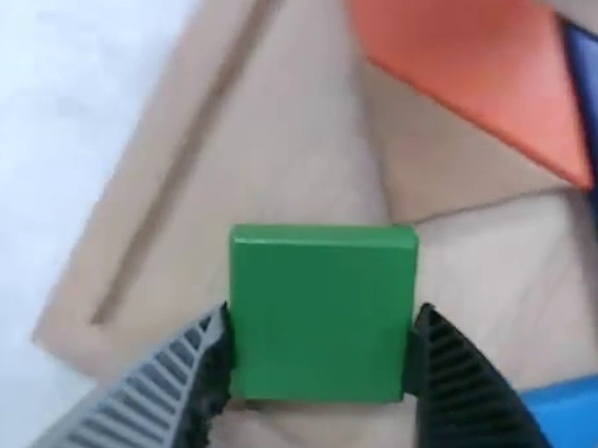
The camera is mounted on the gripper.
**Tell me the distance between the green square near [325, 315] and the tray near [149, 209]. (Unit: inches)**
~1.8 in

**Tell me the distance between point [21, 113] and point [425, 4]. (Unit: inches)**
~3.5 in

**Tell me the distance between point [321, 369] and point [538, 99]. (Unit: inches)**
~2.6 in

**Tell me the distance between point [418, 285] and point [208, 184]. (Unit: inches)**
~2.0 in

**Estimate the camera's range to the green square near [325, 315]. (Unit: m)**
Approximately 0.116 m.

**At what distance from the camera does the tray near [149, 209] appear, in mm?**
Somewhere near 127 mm.

